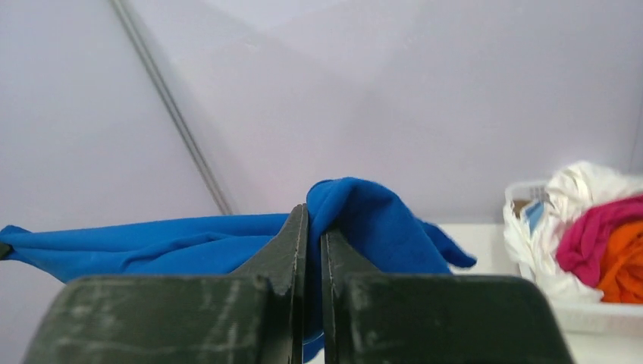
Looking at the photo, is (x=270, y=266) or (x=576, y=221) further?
(x=576, y=221)

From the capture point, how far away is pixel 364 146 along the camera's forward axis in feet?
2.868

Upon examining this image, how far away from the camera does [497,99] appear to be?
68.9 centimetres

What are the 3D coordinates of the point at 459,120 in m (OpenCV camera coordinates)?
(0.308, -0.143, 0.742)

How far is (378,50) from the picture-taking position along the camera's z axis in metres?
0.733

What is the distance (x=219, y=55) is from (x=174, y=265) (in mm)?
857

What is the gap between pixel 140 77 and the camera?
979mm

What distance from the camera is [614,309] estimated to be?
44.3 centimetres

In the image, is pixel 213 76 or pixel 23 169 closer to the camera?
pixel 23 169

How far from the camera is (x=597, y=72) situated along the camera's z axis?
600 mm

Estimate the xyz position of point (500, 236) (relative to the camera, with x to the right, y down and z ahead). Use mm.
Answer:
(413, 126, 763)

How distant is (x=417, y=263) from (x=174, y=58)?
1.052m

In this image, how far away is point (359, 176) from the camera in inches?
37.47

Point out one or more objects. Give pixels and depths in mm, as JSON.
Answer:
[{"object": "blue t-shirt", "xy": [371, 216], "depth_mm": 131}]

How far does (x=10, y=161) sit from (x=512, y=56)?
3.526 feet

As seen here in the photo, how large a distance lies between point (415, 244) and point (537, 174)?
0.754 m

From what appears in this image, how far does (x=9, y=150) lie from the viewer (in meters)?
0.707

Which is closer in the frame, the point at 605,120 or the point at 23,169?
the point at 605,120
